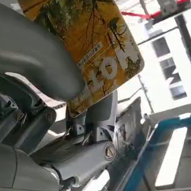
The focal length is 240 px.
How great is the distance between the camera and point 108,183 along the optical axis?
2680mm

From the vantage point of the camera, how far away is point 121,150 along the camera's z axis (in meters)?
2.928

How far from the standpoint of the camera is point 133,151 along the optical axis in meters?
3.320

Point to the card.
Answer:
(89, 31)

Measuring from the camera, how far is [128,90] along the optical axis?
5.226 m

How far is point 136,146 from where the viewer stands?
11.196 ft

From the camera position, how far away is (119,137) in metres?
2.882

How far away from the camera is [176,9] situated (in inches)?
119.37
